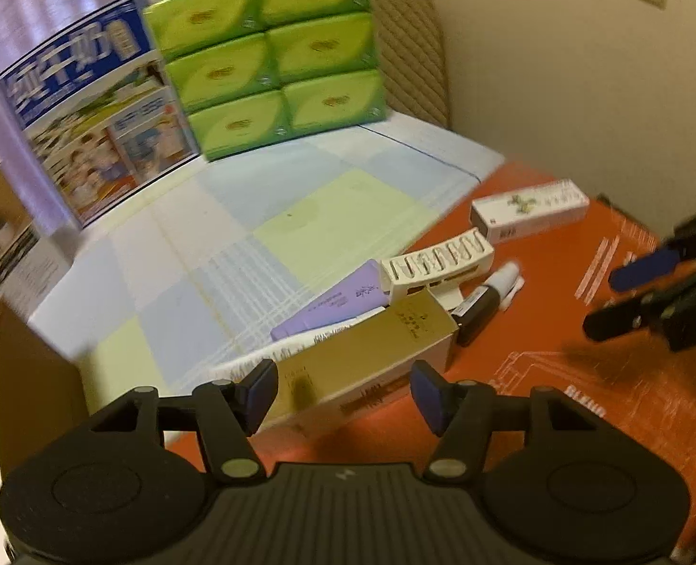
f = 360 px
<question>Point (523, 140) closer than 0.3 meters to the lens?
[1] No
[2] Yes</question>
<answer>1</answer>
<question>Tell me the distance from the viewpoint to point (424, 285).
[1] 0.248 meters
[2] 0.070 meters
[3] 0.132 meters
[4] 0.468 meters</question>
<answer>1</answer>
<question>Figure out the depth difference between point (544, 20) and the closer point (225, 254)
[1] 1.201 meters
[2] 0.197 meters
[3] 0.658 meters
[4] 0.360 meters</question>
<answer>2</answer>
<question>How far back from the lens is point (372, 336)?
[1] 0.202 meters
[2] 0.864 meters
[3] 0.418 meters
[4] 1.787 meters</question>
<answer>1</answer>
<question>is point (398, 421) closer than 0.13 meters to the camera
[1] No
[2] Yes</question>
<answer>1</answer>
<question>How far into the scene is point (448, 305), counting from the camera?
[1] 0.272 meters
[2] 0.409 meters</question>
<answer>1</answer>
